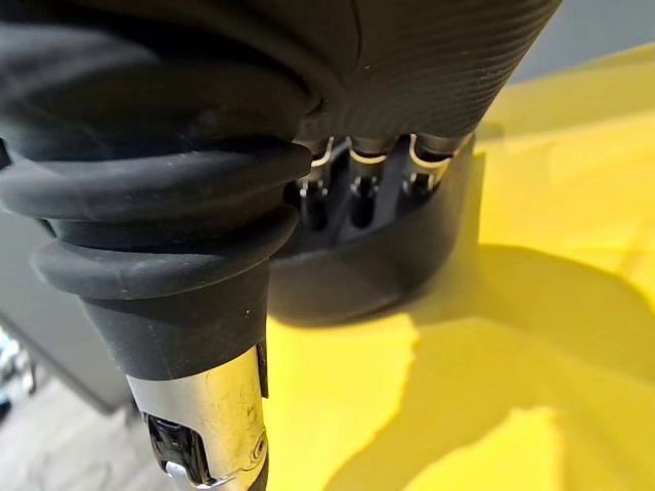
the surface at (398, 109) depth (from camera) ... 8 cm.
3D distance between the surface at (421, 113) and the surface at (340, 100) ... 2 cm.
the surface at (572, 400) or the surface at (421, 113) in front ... The surface at (421, 113).
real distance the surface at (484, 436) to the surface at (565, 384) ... 3 cm.
